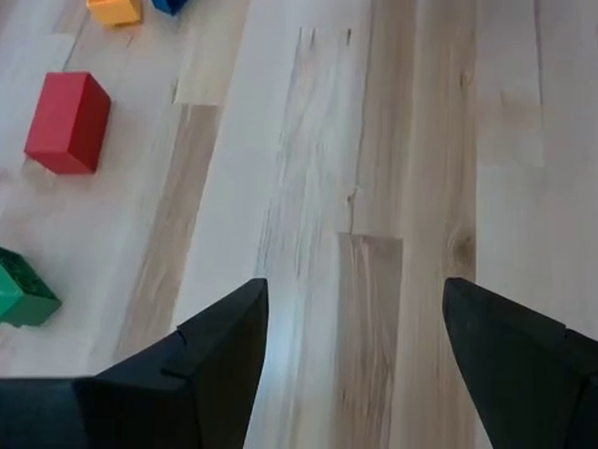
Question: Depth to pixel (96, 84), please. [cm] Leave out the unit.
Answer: 28

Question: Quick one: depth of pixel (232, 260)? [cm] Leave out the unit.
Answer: 25

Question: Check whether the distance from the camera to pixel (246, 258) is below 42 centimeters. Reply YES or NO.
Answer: YES

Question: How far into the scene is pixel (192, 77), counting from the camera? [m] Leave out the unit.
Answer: 0.30

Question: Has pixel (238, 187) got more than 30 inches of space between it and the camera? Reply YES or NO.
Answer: NO

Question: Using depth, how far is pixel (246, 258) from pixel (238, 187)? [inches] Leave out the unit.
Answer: 2

